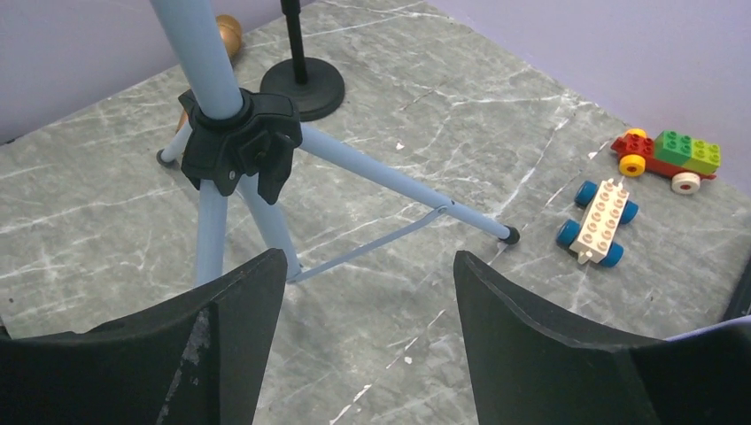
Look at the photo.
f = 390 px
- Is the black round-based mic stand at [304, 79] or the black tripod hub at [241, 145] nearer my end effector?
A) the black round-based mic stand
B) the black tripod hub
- B
